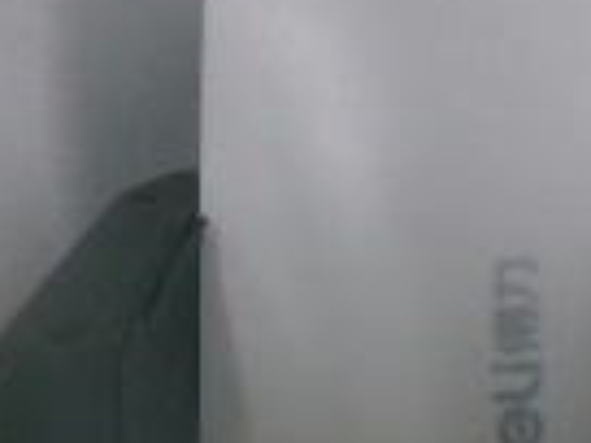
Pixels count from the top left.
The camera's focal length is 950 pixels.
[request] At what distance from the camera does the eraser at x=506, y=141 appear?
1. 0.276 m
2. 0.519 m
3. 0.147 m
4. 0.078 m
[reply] 4.
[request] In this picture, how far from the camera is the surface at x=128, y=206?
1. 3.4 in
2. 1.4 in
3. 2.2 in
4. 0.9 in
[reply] 1.
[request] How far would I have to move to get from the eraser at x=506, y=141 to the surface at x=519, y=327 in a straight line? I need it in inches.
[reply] 0.6 in
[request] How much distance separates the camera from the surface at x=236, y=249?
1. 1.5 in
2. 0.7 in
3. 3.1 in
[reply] 3.
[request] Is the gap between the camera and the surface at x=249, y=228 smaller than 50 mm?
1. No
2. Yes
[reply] 1.
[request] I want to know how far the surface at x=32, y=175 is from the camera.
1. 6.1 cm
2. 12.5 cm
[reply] 2.
